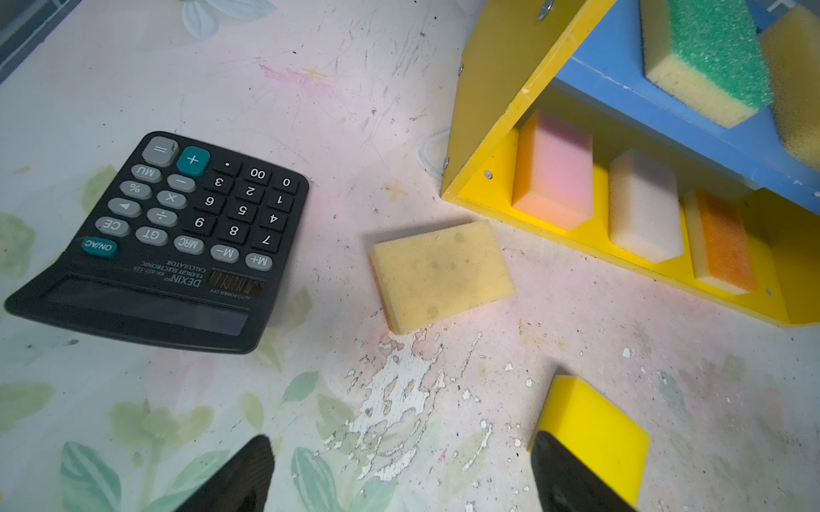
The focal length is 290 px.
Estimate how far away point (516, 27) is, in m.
0.20
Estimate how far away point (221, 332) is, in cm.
16.9
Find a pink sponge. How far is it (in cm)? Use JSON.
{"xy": [554, 173], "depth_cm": 27.8}
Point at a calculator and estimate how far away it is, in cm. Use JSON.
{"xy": [177, 231], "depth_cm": 19.0}
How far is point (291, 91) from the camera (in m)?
0.27
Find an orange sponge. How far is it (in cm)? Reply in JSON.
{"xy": [723, 239], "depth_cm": 34.6}
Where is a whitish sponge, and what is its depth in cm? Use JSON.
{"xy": [643, 204], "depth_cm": 30.8}
